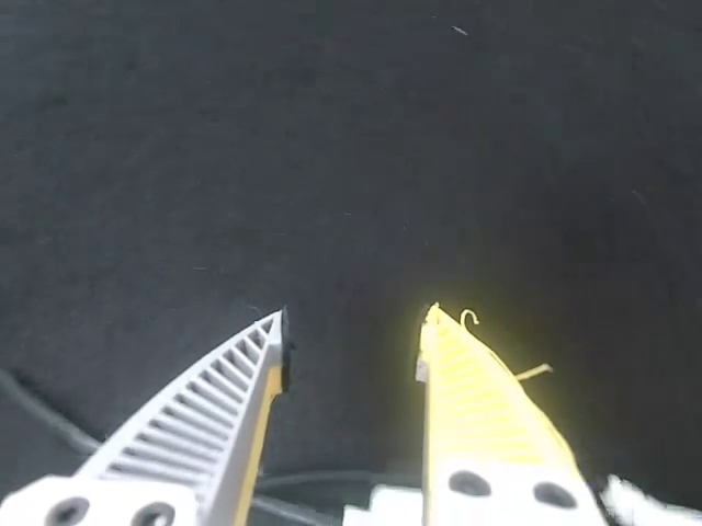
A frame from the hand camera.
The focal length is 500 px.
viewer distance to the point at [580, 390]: 18.0 centimetres.
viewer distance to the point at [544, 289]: 19.3 centimetres.
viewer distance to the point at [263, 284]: 19.3 centimetres.
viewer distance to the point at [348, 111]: 22.2 centimetres.
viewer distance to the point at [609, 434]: 17.5 centimetres.
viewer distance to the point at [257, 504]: 16.5 centimetres.
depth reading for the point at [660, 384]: 18.1 centimetres.
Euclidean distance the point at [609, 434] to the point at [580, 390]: 1.7 centimetres.
